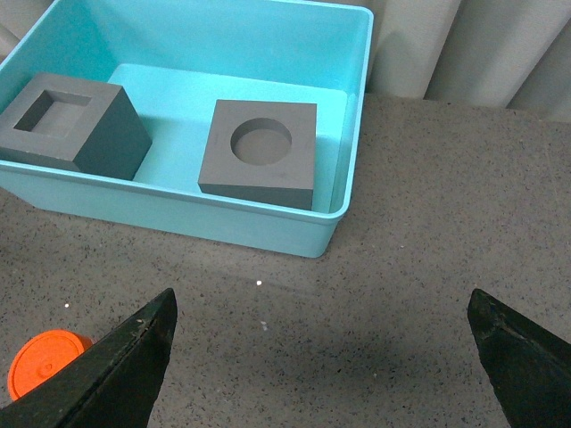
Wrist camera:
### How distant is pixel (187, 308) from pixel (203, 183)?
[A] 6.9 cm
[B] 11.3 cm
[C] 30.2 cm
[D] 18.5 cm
B

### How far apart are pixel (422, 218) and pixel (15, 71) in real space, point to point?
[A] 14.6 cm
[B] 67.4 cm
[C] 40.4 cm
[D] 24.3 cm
C

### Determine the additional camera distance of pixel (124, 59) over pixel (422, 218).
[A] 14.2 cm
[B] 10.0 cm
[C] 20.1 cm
B

